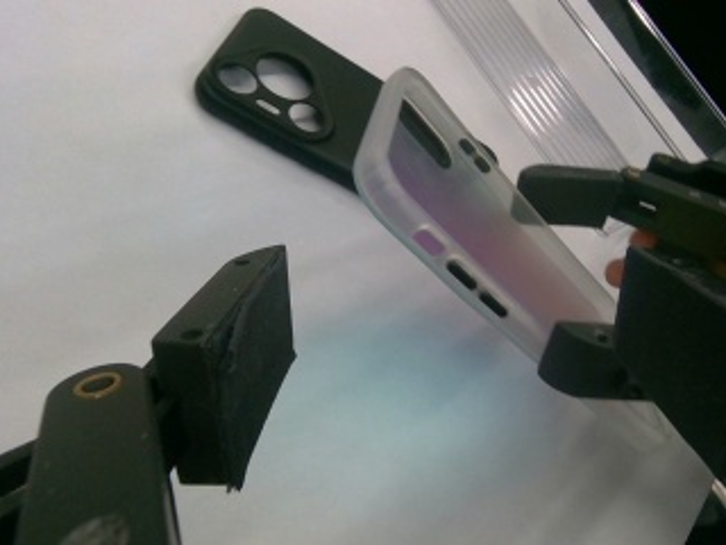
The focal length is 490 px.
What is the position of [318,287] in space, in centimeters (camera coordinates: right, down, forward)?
(-1.9, 0.7, 22.2)

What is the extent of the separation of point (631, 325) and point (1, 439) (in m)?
0.179

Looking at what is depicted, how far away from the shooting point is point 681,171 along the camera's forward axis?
19.3cm

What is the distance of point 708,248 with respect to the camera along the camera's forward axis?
17.5 cm

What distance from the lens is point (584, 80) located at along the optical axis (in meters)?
0.397

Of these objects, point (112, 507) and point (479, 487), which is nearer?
point (112, 507)

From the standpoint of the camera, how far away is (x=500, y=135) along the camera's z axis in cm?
32.4

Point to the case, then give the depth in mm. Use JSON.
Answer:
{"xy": [468, 228], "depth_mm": 157}

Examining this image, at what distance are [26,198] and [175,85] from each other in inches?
3.30

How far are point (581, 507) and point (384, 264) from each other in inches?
6.08

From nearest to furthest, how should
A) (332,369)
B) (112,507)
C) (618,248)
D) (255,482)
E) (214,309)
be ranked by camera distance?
(112,507) < (214,309) < (255,482) < (332,369) < (618,248)

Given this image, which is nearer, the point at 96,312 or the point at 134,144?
the point at 96,312

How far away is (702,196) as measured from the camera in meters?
0.176

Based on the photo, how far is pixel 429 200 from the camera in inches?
5.72

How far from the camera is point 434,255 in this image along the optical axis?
0.415 feet

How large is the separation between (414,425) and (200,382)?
0.537ft

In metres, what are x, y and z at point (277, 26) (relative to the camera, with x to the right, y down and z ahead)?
(-0.044, -0.130, 0.265)

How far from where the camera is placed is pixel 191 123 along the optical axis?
0.230 metres
